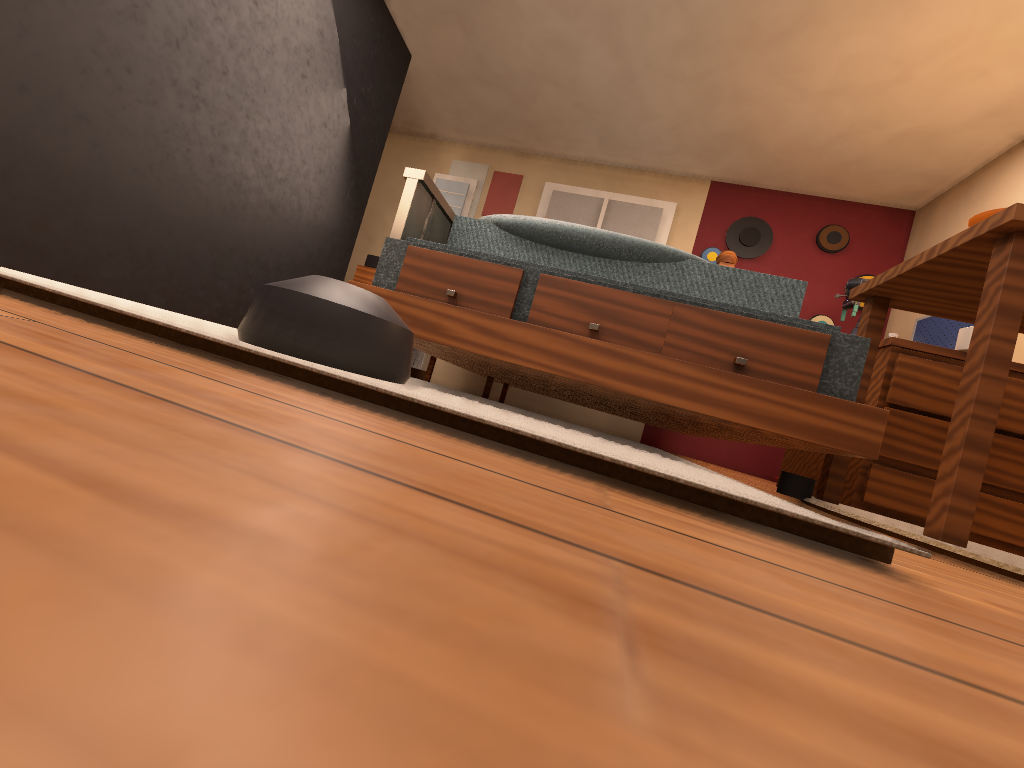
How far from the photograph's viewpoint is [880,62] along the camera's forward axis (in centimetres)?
247.0

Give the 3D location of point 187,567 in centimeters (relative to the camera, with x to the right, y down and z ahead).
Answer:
(-8.7, 4.9, 11.2)

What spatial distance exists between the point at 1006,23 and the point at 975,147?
1.01 meters

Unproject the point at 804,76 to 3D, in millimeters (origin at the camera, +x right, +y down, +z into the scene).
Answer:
(1898, -1995, 2687)

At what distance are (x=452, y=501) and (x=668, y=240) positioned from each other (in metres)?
4.30

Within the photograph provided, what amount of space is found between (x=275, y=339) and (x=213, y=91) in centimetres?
207.6

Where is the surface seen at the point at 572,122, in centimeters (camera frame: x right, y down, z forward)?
(54.2, -234.4, 371.3)

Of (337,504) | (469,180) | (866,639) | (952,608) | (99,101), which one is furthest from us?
(469,180)

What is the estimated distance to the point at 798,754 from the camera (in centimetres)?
10.7

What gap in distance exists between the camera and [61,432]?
18.0cm

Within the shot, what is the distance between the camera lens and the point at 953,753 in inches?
5.03

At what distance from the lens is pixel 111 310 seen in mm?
663

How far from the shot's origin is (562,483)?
41.7cm

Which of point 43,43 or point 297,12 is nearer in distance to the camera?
point 43,43

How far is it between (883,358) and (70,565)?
2.38m

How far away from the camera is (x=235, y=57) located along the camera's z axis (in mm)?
2102

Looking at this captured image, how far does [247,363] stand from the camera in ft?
2.17

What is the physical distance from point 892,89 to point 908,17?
504 millimetres

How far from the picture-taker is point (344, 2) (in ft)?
8.65

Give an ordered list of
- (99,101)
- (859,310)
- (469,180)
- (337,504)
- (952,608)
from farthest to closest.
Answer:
(469,180) > (859,310) > (99,101) > (952,608) > (337,504)

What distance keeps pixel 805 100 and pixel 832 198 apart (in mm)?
1266

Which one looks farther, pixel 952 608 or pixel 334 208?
pixel 334 208

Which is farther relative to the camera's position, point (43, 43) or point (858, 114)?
point (858, 114)
